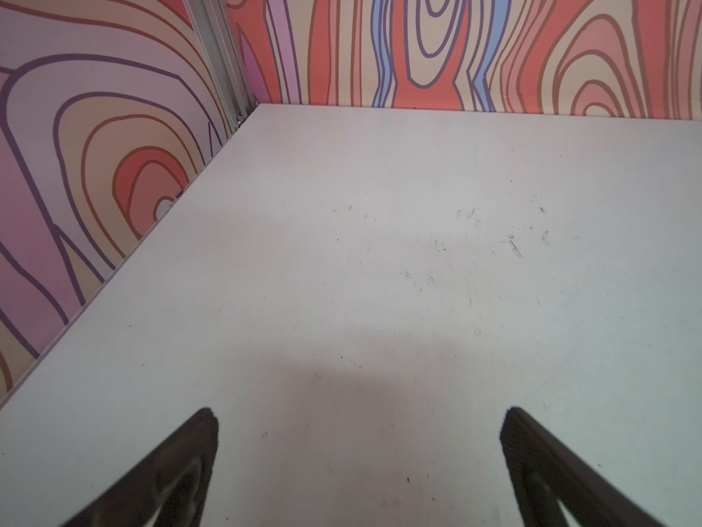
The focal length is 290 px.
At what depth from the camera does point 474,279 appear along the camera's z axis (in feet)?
0.683

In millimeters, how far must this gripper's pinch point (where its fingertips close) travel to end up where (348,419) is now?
73

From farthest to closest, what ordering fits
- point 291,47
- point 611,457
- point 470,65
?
point 291,47 → point 470,65 → point 611,457

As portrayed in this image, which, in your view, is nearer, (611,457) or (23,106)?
(611,457)

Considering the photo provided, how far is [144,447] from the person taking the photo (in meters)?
0.163

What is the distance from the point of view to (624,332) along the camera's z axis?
17.6 cm

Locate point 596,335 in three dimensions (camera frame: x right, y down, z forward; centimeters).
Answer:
(15.1, 4.1, 17.6)

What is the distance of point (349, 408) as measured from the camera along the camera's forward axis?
0.541 feet

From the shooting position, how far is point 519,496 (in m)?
0.082

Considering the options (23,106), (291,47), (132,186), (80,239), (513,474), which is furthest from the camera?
(291,47)

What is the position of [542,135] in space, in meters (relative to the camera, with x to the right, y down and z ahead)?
(0.209, -0.131, 0.313)

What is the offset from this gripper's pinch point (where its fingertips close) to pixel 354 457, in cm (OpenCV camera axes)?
(0.0, 4.2, 5.6)

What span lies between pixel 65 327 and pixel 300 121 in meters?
0.312

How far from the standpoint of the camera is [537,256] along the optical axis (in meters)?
0.216

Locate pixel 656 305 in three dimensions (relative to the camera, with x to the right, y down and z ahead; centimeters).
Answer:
(19.8, 2.5, 18.4)

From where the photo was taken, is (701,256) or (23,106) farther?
(23,106)

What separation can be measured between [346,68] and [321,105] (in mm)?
62

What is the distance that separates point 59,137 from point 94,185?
0.043 m

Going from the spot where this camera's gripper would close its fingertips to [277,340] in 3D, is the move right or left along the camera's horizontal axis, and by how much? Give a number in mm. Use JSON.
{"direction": "left", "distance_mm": 50}

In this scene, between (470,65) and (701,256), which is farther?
(470,65)

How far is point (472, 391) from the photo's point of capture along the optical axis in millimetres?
164

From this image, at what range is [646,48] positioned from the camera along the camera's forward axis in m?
0.308

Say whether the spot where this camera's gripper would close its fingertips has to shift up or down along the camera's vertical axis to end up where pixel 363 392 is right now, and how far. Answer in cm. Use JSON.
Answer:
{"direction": "down", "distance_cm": 1.9}

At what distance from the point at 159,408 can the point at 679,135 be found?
50.9cm

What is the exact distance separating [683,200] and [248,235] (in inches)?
14.49

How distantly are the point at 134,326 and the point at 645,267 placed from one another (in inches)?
14.22

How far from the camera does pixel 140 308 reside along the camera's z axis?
0.220 metres
